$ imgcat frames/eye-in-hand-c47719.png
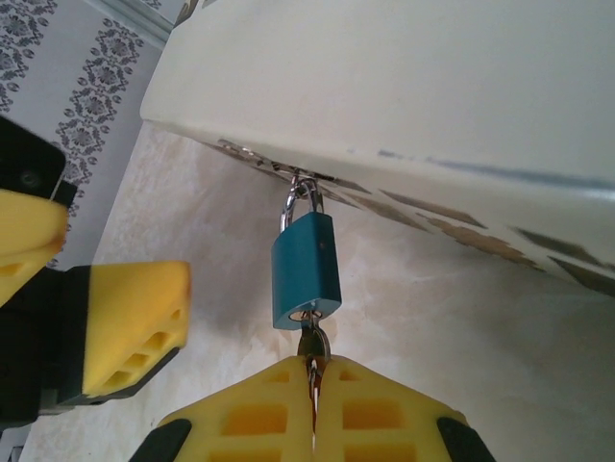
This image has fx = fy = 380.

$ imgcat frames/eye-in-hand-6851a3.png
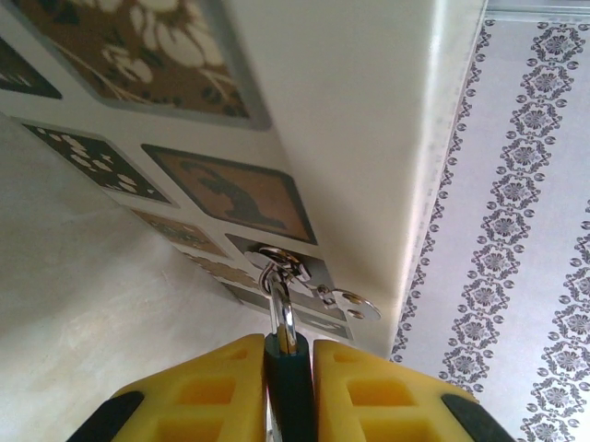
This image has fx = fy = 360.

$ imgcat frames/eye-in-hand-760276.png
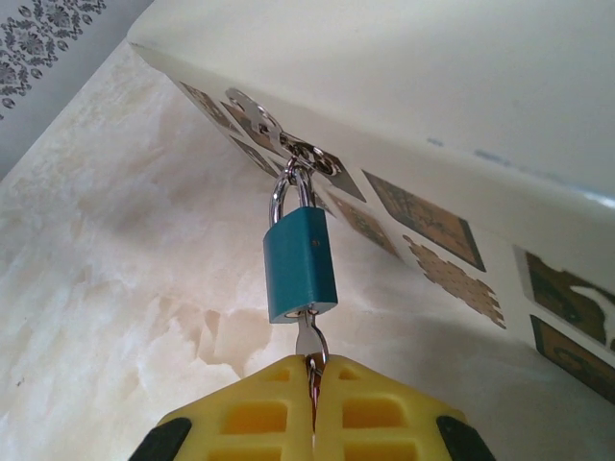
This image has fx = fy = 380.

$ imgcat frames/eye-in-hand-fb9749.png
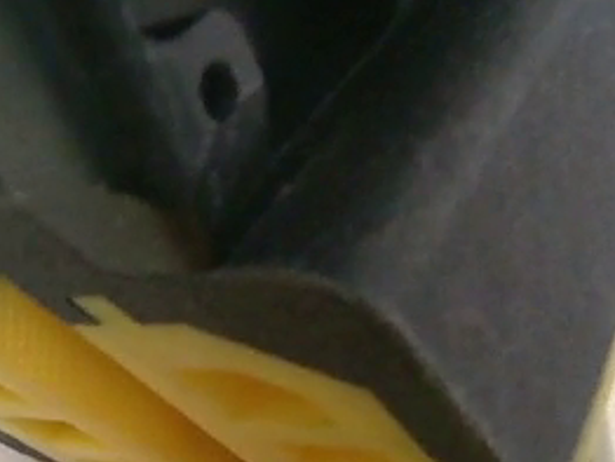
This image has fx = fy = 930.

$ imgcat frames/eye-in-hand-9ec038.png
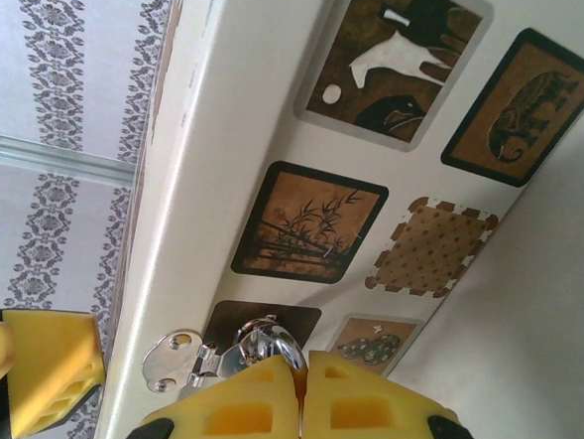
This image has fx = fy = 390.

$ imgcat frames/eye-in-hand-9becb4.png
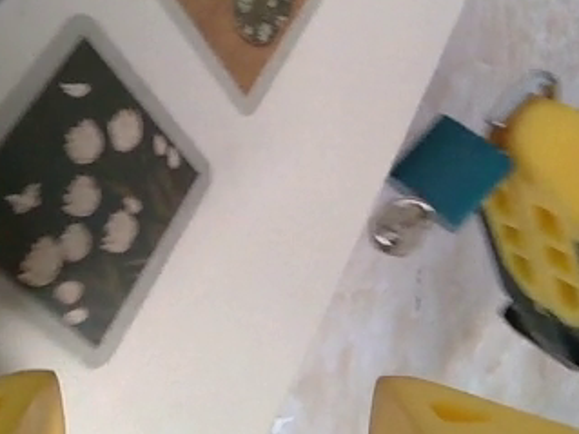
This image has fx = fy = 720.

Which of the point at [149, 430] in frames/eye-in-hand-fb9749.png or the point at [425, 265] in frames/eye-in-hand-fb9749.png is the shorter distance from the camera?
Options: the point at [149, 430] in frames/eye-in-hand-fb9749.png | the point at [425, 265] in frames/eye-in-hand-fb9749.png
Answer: the point at [425, 265] in frames/eye-in-hand-fb9749.png
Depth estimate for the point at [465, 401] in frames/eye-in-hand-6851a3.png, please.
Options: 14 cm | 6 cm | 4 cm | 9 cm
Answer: 6 cm
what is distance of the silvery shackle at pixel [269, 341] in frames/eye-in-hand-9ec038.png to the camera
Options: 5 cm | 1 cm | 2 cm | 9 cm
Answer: 9 cm
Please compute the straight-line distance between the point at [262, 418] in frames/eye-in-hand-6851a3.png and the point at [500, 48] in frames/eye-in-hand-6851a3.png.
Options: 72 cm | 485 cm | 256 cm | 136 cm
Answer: 72 cm
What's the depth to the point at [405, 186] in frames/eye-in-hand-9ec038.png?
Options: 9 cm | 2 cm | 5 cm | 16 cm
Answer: 9 cm
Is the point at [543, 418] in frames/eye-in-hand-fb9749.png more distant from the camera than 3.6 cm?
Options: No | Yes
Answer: Yes
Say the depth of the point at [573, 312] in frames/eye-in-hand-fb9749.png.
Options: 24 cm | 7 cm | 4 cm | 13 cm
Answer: 7 cm
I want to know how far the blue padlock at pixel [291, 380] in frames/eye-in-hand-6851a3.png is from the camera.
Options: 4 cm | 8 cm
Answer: 8 cm
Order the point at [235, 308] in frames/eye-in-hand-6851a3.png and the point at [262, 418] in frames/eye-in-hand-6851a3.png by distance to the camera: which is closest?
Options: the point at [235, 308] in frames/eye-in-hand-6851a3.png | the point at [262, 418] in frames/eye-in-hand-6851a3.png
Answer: the point at [262, 418] in frames/eye-in-hand-6851a3.png
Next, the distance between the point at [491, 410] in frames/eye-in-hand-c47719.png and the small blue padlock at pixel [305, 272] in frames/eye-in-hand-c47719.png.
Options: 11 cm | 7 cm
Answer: 7 cm
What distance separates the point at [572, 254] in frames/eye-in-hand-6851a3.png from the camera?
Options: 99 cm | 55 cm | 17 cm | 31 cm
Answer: 55 cm
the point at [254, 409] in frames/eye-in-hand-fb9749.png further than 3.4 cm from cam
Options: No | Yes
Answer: Yes
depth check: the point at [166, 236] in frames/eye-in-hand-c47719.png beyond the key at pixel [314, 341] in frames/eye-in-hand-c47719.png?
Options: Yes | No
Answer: Yes
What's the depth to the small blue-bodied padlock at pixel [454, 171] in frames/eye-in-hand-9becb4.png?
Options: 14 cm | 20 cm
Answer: 20 cm
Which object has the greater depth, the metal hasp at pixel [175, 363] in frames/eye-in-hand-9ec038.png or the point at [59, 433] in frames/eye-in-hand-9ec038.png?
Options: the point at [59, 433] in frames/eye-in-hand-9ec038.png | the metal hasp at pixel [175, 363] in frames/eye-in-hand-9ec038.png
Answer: the point at [59, 433] in frames/eye-in-hand-9ec038.png
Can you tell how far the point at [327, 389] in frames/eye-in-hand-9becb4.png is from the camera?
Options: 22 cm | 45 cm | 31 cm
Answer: 31 cm
